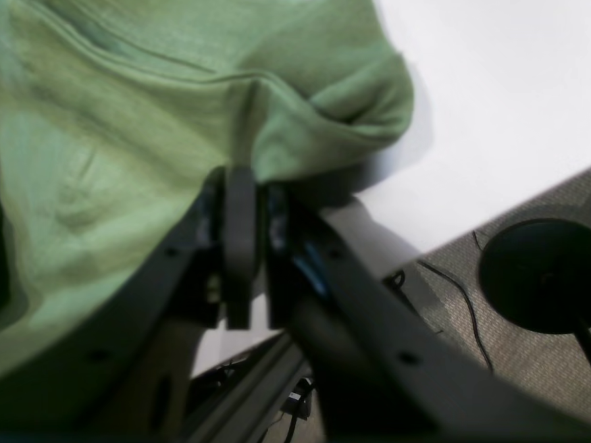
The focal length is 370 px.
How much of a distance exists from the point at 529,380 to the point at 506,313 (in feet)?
0.516

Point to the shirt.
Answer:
[88, 150]

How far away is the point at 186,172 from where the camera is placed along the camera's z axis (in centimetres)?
13.0

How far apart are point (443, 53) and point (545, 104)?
0.093 feet

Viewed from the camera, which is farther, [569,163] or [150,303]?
[569,163]

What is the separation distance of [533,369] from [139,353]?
0.962 meters

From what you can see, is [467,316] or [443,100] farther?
[467,316]

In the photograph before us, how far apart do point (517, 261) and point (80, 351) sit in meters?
0.868

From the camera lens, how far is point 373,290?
76 millimetres

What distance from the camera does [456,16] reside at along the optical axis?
0.103 meters

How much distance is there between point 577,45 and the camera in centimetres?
9.6

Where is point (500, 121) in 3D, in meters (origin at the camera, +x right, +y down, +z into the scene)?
(0.053, -0.026, 0.104)

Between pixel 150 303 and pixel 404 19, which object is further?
pixel 404 19

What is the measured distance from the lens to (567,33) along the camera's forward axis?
96 millimetres

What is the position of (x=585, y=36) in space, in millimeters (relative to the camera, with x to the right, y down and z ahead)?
(68, -44, 95)

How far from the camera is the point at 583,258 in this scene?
2.473 ft

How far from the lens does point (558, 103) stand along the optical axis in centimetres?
9.9

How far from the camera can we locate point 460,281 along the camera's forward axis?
2.743 feet
